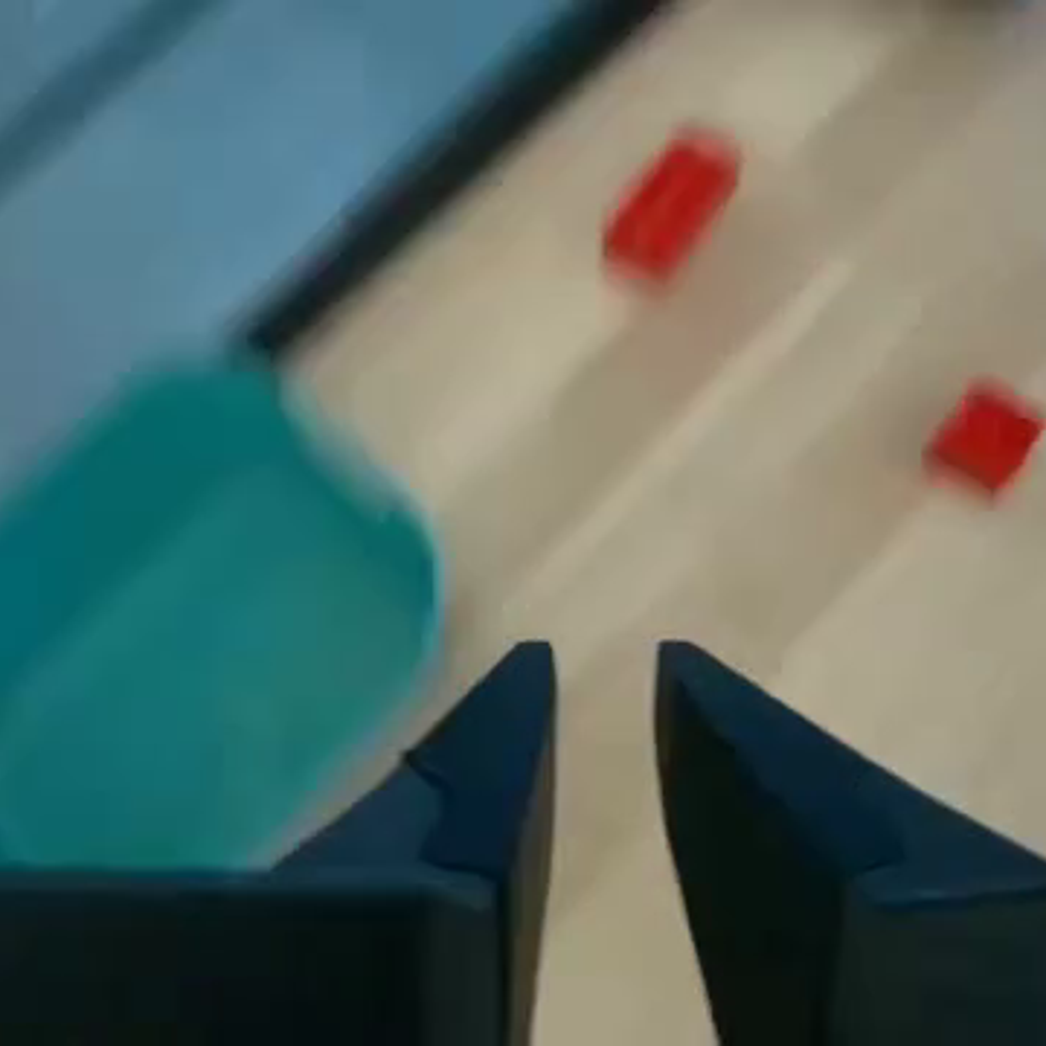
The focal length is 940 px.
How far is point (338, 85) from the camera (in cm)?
154.0
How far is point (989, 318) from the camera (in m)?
0.391
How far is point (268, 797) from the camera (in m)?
0.352
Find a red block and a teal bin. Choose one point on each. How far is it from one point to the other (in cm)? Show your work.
Red block: at (681, 193), depth ≈ 40.6 cm
Teal bin: at (138, 672), depth ≈ 37.2 cm
Offset in the image plane ≈ 30.0 cm
Depth offset = 40.6 - 37.2 = 3.4 cm
Total distance = √(offset in the image plane² + depth offset²) = √(30.0² + 3.4²) = 30.2 cm
